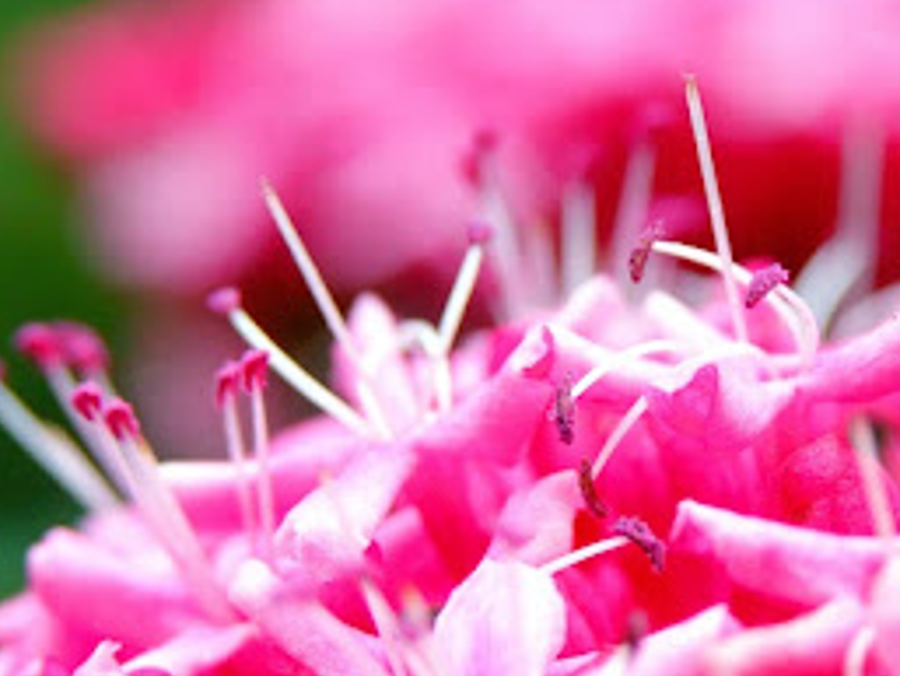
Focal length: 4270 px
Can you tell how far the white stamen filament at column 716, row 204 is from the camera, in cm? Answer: Estimated at 21.0cm.
